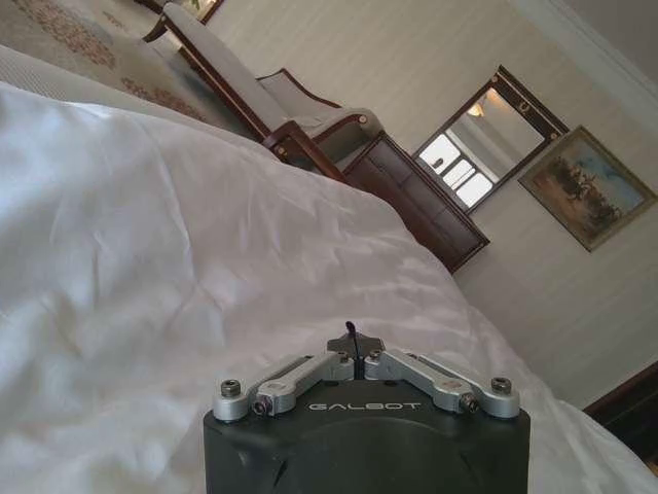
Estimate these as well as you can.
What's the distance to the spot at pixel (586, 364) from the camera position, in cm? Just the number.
318.1
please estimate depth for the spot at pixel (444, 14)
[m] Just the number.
3.236
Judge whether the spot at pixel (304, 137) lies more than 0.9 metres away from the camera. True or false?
True.
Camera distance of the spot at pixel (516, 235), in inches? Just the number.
127.5
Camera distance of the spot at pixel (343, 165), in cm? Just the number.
332.4
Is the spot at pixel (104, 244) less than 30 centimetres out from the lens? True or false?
True.
